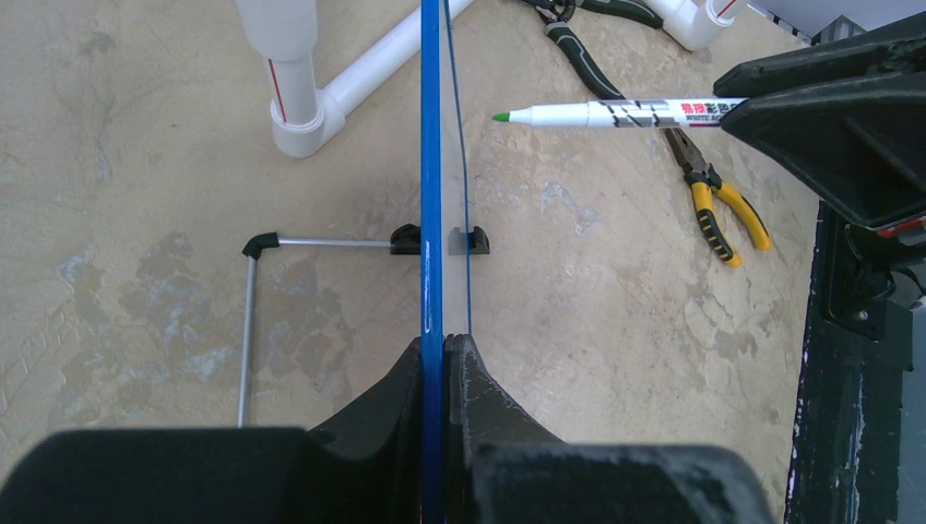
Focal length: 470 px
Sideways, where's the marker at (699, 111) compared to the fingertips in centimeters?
That's 9.1 cm right.

